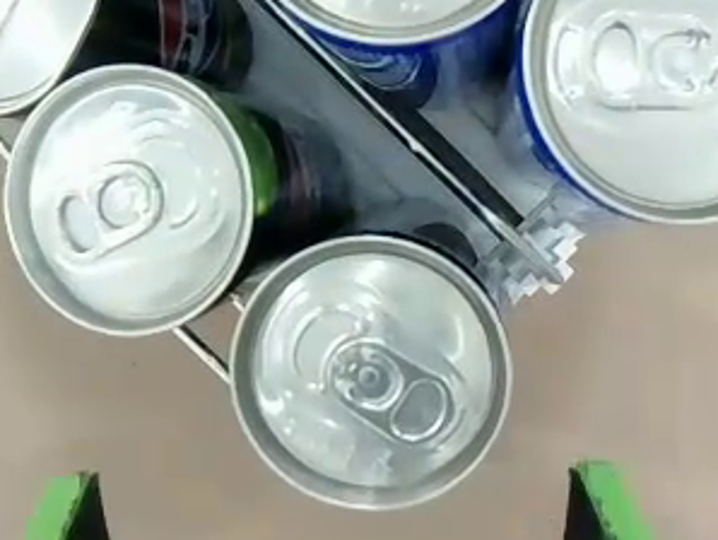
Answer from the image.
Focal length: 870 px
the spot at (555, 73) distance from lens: 13 centimetres
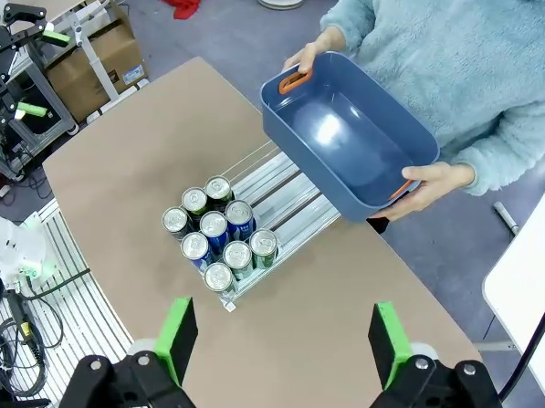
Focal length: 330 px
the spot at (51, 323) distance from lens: 77 centimetres
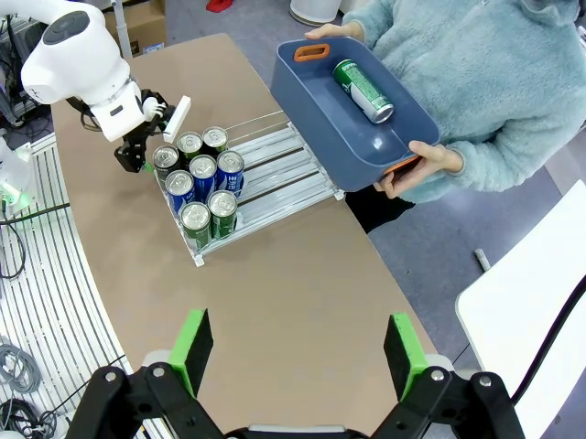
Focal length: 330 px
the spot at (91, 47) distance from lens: 31 centimetres
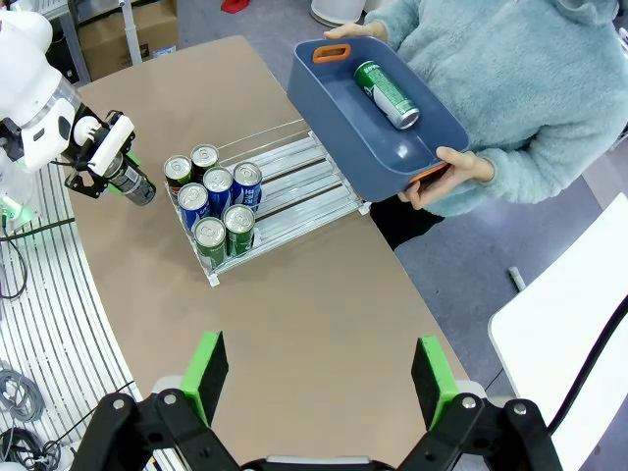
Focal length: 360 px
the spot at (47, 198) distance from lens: 77 centimetres
